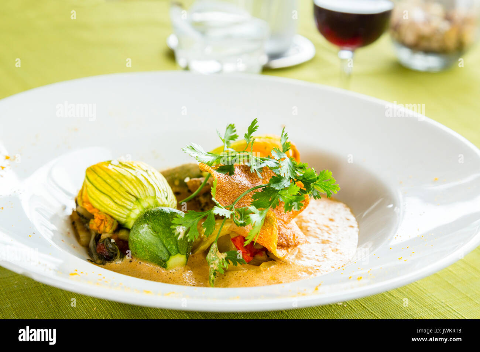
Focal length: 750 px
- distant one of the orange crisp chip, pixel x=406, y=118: pixel x=406, y=118
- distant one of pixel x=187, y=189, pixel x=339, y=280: pixel x=187, y=189
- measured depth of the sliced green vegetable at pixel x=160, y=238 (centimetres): 40.4
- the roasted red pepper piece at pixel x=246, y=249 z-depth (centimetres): 41.9
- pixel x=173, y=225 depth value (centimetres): 40.1
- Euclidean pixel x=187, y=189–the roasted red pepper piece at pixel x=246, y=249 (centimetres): 7.7
